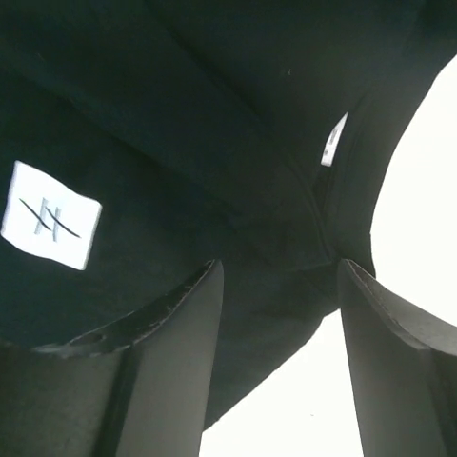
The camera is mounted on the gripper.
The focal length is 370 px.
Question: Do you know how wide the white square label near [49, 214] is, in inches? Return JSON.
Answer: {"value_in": 1.9}

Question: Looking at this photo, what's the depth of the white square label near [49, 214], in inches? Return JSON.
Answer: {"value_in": 8.1}

